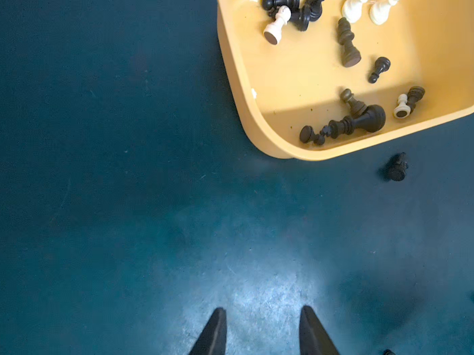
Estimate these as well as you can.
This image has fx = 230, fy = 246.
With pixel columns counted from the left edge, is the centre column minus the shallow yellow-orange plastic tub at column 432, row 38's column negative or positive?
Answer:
negative
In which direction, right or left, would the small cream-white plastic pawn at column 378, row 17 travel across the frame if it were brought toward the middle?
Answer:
left
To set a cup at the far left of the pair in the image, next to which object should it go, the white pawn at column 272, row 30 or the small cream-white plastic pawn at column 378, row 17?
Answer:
the white pawn
